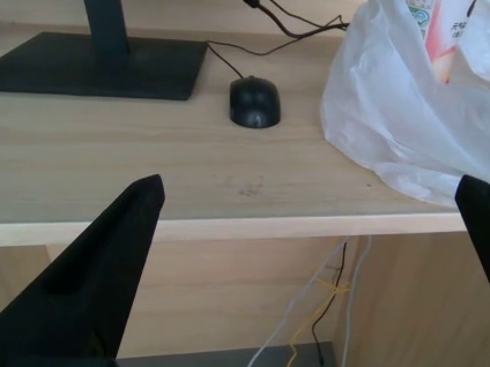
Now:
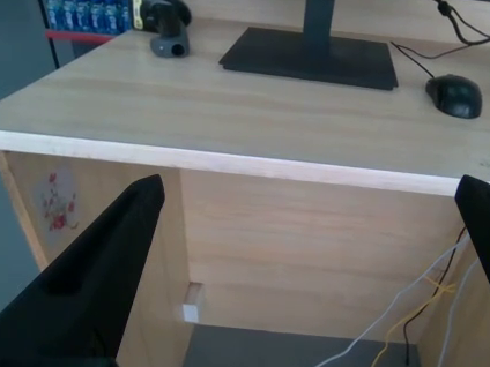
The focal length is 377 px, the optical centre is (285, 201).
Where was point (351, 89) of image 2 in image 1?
[134, 103]
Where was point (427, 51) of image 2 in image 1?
[257, 47]
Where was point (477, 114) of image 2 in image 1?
[276, 122]
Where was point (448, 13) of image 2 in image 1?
[258, 4]
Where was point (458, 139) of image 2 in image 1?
[231, 158]
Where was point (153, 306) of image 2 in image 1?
hidden
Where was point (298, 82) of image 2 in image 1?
[66, 100]
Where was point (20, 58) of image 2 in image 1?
out of view
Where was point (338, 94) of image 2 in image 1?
[110, 111]
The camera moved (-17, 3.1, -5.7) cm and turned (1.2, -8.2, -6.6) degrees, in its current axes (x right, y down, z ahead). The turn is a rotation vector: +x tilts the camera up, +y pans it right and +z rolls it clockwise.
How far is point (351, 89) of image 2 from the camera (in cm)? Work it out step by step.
In image 1: (134, 103)
Lens distortion: small
With the camera's turn undone = (134, 103) rotated by (-1.2, 8.2, 6.6) degrees = (205, 103)
Shift in x = 205 − 351 = -146 px
Pixels from centre = 205 − 285 = -80 px
Depth = (focal length × move right − pixels from centre × move ahead) ÷ shift = (377 × (-17) − (-80) × (-5.7)) ÷ (-146) = (-6409 − 456) ÷ (-146) = -6865 ÷ (-146) = 47.0 cm
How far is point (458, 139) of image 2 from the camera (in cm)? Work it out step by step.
In image 1: (231, 158)
Lens distortion: small
With the camera's turn undone = (231, 158) rotated by (-1.2, 8.2, 6.6) degrees = (290, 164)
Shift in x = 290 − 458 = -168 px
Pixels from centre = 290 − 285 = 5 px
Depth = (focal length × move right − pixels from centre × move ahead) ÷ shift = (377 × (-17) − 5 × (-5.7)) ÷ (-168) = (-6409 − (-28.5)) ÷ (-168) = -6380.5 ÷ (-168) = 38.0 cm
